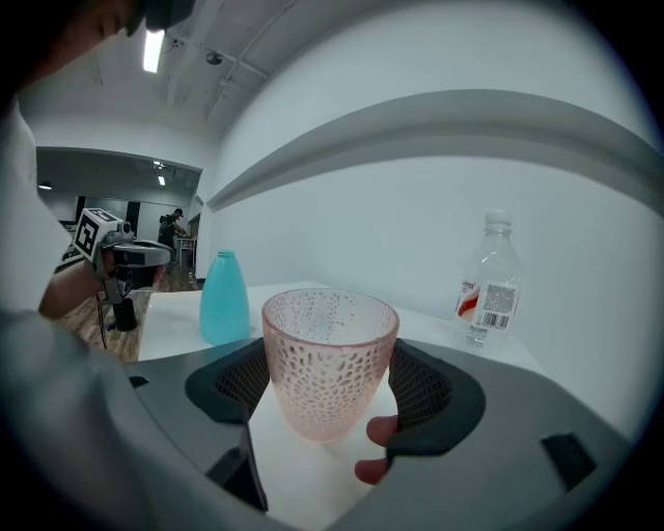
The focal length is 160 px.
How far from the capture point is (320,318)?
0.346ft

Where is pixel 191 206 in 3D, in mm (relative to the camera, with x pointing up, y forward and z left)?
(1636, 3544, 4018)

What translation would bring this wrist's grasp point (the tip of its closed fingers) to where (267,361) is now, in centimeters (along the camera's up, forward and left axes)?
(-0.4, -2.7, 3.0)

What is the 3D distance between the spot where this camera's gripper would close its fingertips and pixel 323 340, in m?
0.004

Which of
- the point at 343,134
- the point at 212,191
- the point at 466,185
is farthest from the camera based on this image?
the point at 212,191

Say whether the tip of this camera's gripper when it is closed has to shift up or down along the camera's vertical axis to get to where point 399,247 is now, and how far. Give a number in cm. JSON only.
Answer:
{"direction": "up", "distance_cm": 11.0}

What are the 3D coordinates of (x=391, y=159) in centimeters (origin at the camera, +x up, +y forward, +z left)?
(42.0, 54.3, -24.9)

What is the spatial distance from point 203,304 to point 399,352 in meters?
0.252

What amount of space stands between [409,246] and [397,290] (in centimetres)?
16.3

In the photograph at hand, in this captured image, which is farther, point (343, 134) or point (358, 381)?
point (343, 134)

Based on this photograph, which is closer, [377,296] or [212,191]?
[377,296]

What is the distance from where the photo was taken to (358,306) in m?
0.103

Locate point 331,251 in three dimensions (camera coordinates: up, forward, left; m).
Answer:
(0.054, 0.726, -0.007)

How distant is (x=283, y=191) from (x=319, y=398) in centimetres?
112.6

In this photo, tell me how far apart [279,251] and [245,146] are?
1163 millimetres

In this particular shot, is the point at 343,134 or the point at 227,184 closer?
the point at 343,134

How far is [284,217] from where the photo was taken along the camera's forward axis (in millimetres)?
970

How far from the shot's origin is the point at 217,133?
213.5cm

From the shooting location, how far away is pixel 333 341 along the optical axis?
0.106 metres

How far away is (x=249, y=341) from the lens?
0.255ft

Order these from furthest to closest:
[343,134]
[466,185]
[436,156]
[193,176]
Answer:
[193,176] → [343,134] → [436,156] → [466,185]

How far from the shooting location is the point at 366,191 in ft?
2.019

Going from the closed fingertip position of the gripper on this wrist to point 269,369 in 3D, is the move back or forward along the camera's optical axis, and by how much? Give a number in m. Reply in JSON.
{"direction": "back", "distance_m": 0.027}

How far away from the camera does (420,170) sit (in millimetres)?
477

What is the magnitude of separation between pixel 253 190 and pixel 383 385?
1.619 meters

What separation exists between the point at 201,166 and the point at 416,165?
11.339ft

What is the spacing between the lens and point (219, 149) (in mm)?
2126
